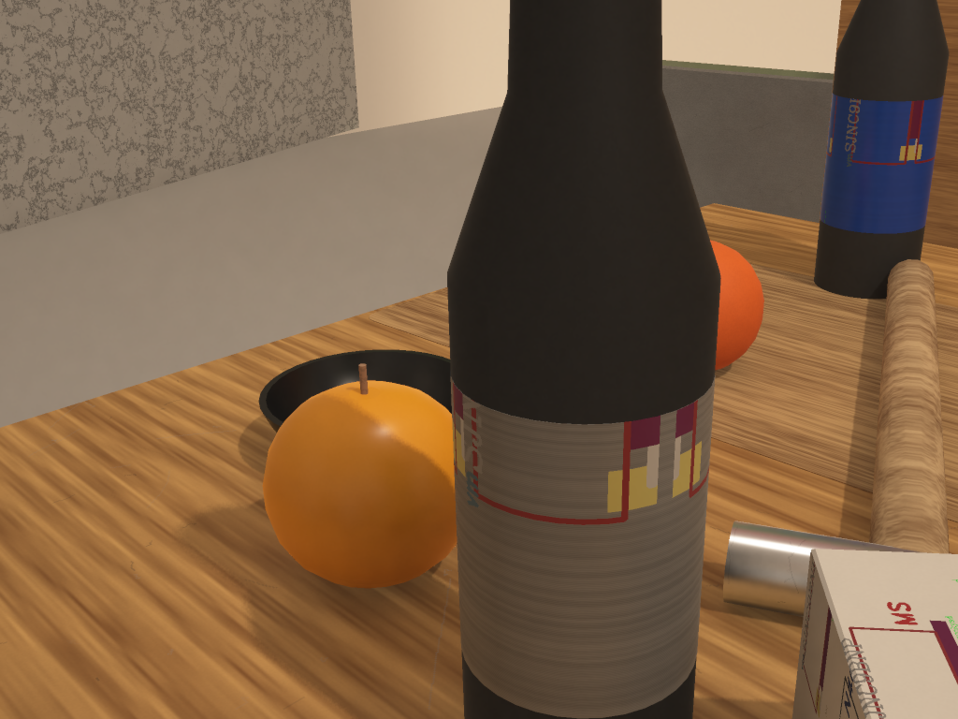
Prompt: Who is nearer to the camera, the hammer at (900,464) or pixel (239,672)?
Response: pixel (239,672)

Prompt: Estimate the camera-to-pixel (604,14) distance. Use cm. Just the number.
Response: 19.7

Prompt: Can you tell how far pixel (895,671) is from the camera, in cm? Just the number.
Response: 20.6

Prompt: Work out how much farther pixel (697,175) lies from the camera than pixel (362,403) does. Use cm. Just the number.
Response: 144.2

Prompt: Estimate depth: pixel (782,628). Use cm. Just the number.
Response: 33.4

